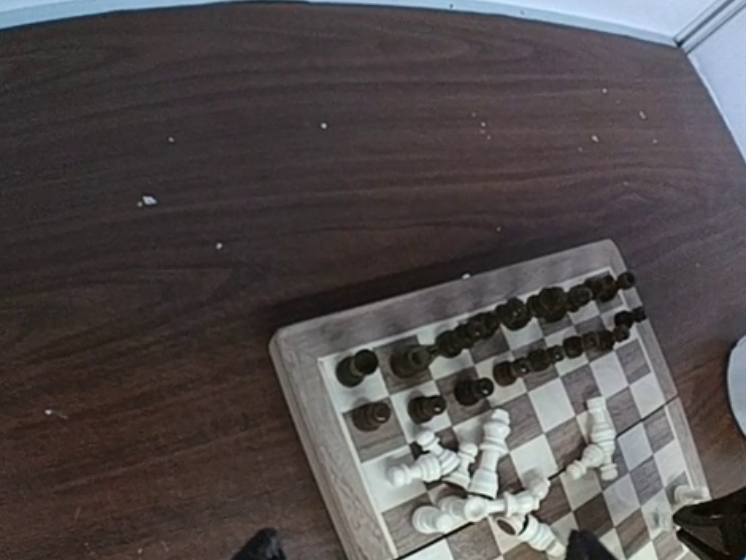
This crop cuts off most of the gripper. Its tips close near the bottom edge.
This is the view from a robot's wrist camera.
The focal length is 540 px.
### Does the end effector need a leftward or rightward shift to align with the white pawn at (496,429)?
right

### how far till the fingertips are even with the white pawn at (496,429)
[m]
0.182 m

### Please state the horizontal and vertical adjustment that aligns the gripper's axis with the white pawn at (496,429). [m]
right 0.041 m / down 0.120 m

